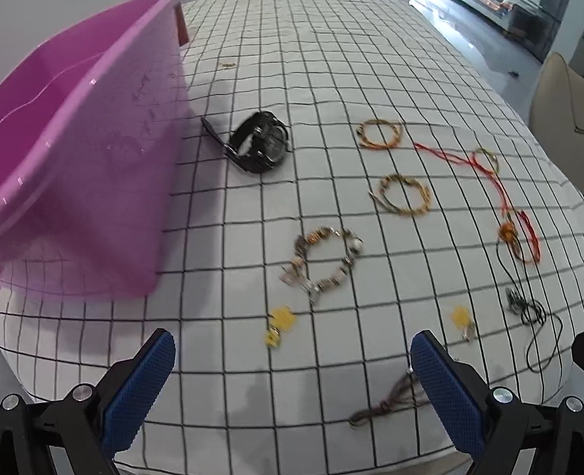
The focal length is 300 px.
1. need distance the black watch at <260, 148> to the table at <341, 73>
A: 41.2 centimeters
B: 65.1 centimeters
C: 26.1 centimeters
C
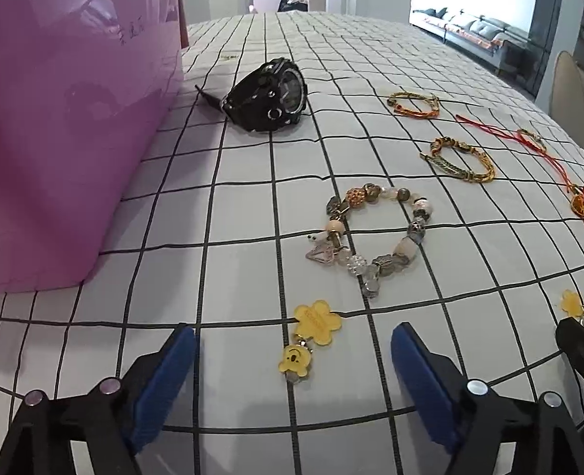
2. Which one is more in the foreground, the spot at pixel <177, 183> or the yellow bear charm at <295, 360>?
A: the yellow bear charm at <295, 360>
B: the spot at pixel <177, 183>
A
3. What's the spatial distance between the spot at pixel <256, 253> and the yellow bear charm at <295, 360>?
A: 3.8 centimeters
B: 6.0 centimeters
B
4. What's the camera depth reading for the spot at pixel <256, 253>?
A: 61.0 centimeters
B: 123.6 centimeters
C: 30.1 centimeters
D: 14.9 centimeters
D
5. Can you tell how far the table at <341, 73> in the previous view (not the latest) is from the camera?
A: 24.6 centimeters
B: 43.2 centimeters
B
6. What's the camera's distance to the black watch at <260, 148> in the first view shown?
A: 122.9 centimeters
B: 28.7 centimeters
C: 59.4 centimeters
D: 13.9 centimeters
B
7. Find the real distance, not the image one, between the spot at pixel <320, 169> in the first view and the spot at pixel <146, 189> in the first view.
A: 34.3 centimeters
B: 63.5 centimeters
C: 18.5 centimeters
C
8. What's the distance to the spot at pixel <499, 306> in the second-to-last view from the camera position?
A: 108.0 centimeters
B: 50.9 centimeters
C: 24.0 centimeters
C
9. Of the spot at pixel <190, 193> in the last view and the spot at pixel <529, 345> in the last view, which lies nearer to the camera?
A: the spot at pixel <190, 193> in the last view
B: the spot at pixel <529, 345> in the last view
B
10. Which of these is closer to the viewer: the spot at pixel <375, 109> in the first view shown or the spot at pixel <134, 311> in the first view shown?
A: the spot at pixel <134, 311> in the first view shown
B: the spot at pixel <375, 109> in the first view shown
A
